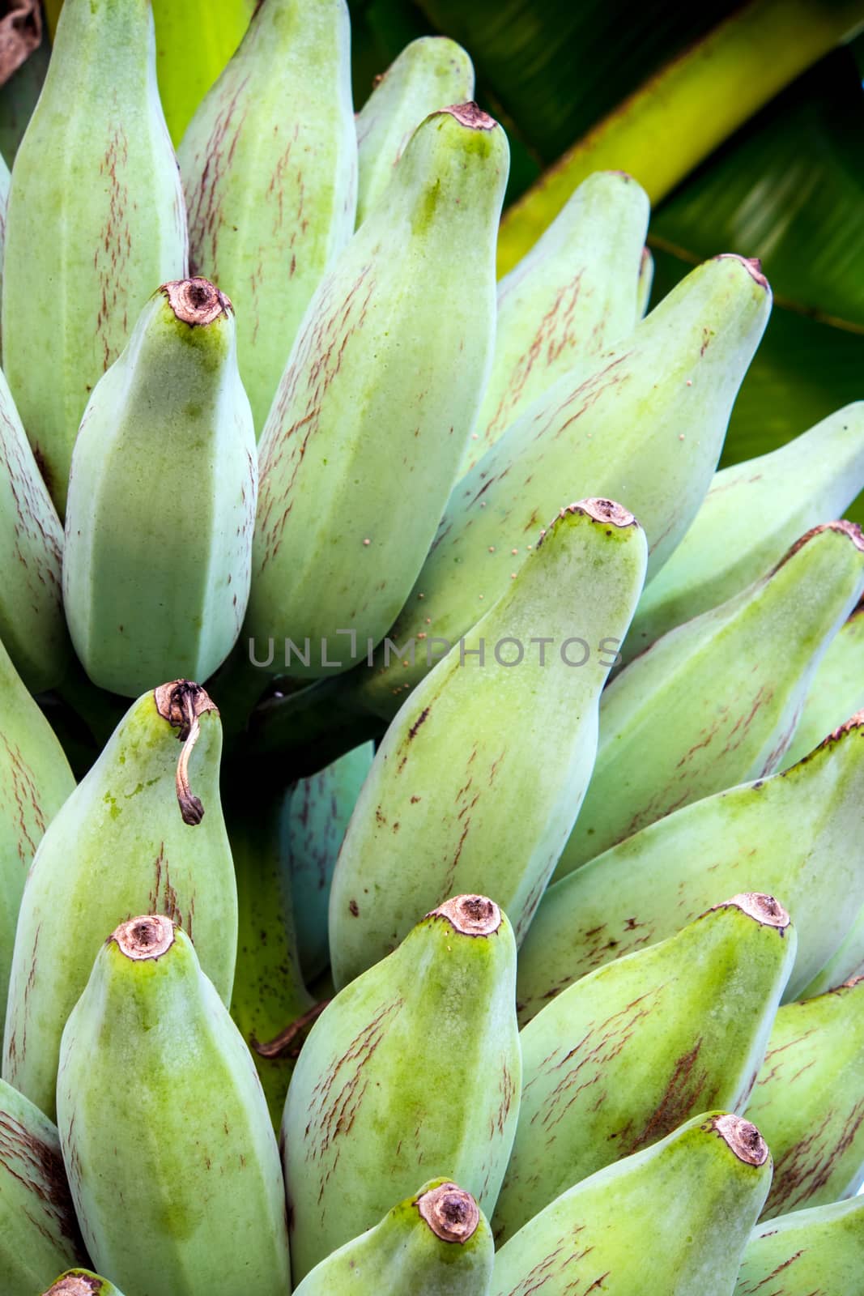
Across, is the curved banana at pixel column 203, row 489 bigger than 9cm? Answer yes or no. No.
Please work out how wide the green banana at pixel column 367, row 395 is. Around 4.2cm.
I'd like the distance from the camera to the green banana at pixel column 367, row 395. Around 44.1cm.
